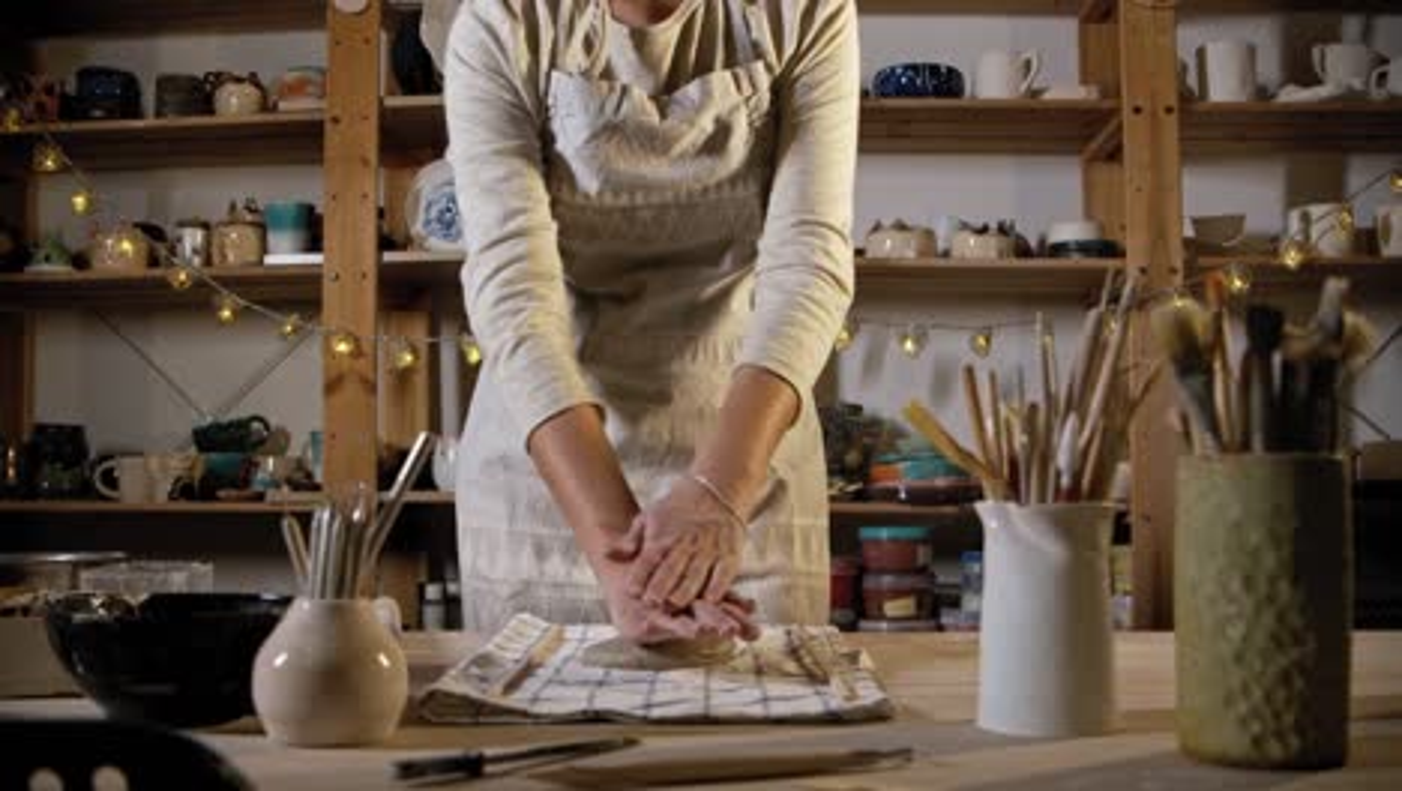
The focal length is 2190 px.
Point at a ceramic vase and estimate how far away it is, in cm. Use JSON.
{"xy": [1262, 609], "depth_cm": 162.0}
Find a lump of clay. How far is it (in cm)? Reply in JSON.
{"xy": [657, 654], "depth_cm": 205.3}
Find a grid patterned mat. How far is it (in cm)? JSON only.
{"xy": [684, 693], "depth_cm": 190.2}
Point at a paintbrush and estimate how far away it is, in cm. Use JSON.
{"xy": [1190, 364], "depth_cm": 161.6}
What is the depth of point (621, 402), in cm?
274.7
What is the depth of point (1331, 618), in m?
1.624
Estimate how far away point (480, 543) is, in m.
2.744
